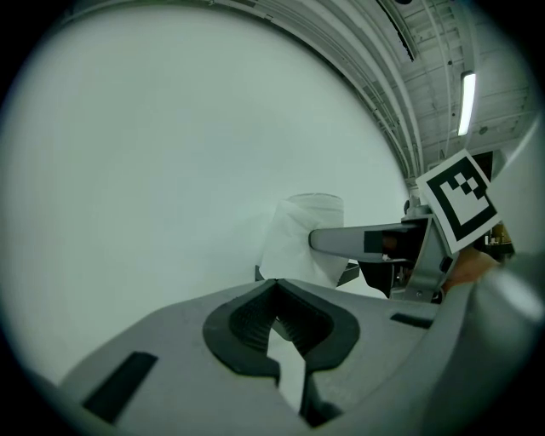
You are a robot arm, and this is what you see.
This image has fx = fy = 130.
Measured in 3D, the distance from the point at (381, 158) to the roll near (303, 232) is 1148 mm.
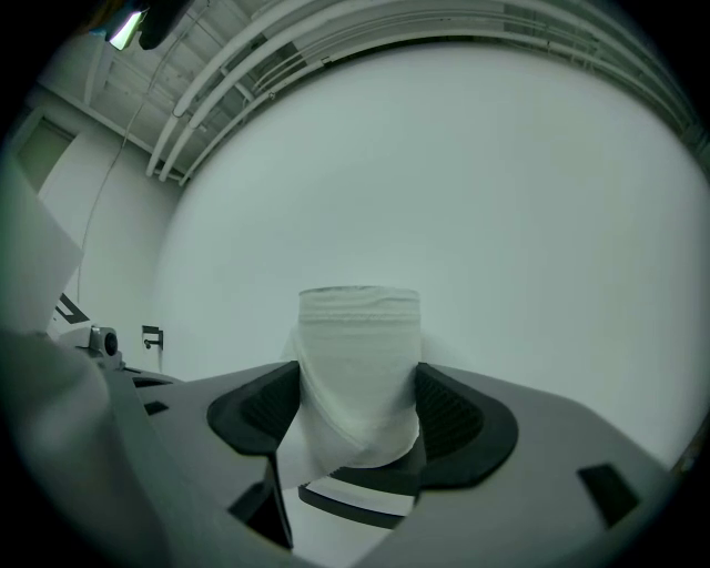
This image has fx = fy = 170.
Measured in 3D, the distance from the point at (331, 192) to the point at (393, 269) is 142 mm.
